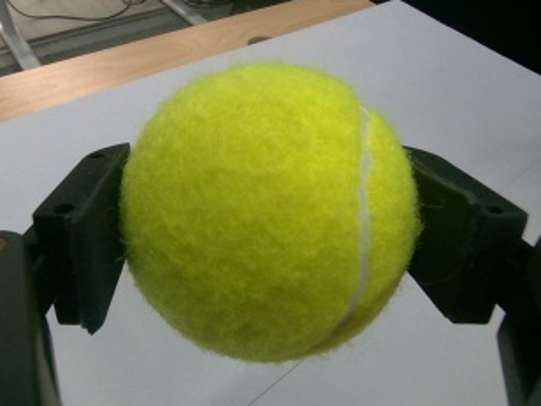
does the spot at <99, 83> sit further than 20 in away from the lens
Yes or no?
no
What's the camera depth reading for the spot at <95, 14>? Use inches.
70.4
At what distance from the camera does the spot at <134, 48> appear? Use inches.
17.8
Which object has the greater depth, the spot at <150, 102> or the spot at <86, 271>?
spot at <150, 102>
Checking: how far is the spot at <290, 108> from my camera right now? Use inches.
2.5
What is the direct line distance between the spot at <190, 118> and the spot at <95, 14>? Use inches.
83.7
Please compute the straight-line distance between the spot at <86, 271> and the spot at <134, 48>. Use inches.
17.7
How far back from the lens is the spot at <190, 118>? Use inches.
2.5
